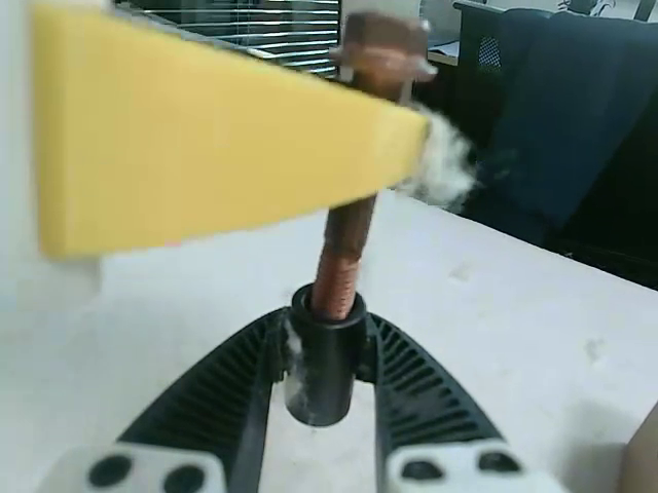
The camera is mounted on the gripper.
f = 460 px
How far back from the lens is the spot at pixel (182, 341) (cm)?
In camera coordinates, the spot at pixel (182, 341) has a depth of 28.1 cm.

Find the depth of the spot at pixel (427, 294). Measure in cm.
The photo places the spot at pixel (427, 294) at a depth of 35.1 cm.

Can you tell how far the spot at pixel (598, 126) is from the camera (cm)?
The spot at pixel (598, 126) lies at roughly 43.5 cm from the camera.

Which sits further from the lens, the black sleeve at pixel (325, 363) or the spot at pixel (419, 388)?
Of the two, the spot at pixel (419, 388) and the black sleeve at pixel (325, 363), the farther is the black sleeve at pixel (325, 363).

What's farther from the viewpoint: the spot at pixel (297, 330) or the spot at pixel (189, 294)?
Of the two, the spot at pixel (297, 330) and the spot at pixel (189, 294), the farther is the spot at pixel (189, 294).

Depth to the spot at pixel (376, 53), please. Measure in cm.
Looking through the camera, the spot at pixel (376, 53) is about 8.0 cm away.

